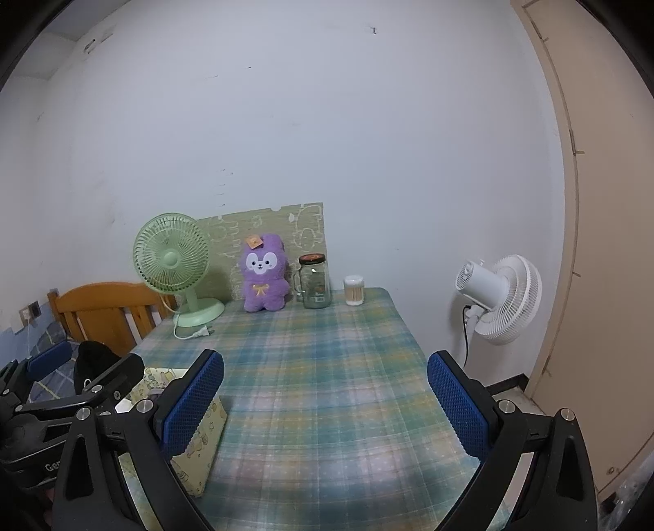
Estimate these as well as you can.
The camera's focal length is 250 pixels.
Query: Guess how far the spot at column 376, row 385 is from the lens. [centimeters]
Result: About 38.5 centimeters.
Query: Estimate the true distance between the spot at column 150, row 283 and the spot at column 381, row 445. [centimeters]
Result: About 63.3 centimeters.
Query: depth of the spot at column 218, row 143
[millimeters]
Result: About 640 millimeters.
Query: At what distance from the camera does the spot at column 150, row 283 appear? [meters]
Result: About 0.548 meters.
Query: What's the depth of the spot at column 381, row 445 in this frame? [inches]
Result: About 10.8 inches.
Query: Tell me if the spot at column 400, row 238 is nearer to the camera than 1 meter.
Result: Yep.
